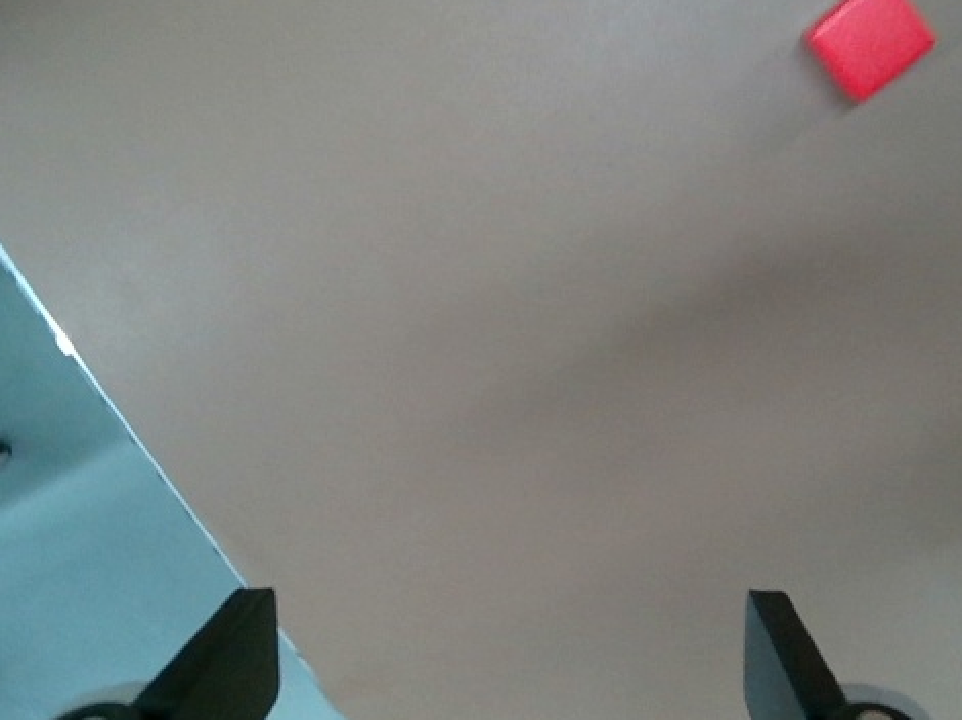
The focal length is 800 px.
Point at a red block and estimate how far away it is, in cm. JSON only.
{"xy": [872, 35], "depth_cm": 42.6}
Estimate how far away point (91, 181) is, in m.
0.57
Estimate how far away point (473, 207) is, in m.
0.54
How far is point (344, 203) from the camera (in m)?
0.55
